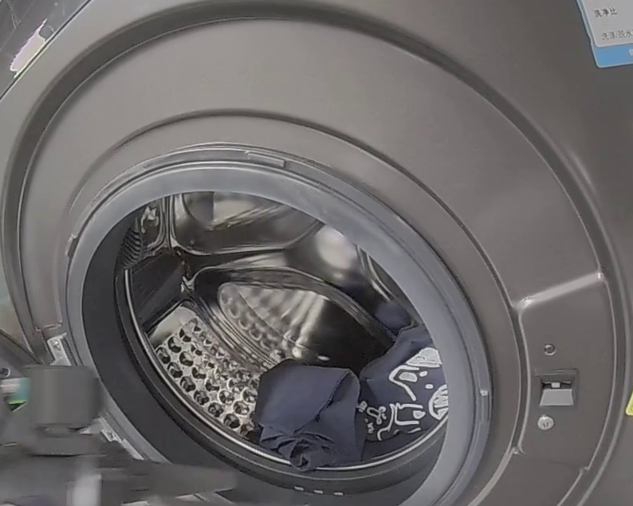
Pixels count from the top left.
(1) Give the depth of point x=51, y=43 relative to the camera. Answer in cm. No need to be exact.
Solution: Point x=51, y=43 sits about 20 centimeters away.
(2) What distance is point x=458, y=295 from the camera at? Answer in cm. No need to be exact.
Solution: Around 20 centimeters.
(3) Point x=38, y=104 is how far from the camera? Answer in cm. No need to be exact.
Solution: 22 centimeters, roughly.
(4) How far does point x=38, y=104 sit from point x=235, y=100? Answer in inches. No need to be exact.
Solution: The distance is about 5 inches.
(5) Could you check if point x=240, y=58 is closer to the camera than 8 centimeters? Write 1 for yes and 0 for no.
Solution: 0
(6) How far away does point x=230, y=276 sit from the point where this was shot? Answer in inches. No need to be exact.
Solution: 24 inches from the camera.
